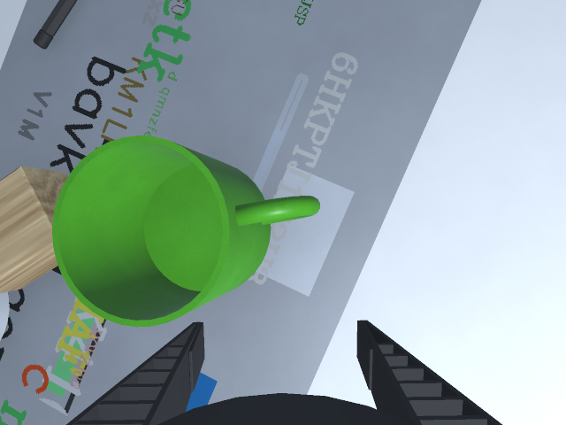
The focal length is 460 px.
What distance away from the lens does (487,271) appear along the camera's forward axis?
0.26 meters

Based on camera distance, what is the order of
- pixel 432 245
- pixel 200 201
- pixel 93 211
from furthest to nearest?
pixel 200 201, pixel 432 245, pixel 93 211

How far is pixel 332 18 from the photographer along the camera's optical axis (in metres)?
0.28

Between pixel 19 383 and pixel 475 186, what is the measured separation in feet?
1.08

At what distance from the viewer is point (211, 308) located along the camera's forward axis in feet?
0.96

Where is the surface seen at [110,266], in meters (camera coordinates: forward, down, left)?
(0.249, 0.029, 0.094)

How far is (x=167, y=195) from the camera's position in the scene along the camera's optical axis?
11.58 inches

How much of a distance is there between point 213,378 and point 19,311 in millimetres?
147

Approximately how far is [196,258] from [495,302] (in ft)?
0.59

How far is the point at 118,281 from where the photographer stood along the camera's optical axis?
24.5 cm

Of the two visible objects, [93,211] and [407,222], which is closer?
[93,211]

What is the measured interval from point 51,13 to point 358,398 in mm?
320

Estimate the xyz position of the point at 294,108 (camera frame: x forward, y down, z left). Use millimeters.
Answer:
(284, -65, -7)

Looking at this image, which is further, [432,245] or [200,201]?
[200,201]

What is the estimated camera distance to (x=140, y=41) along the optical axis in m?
0.30

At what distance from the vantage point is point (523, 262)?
26.0 centimetres

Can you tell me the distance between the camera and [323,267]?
0.917ft
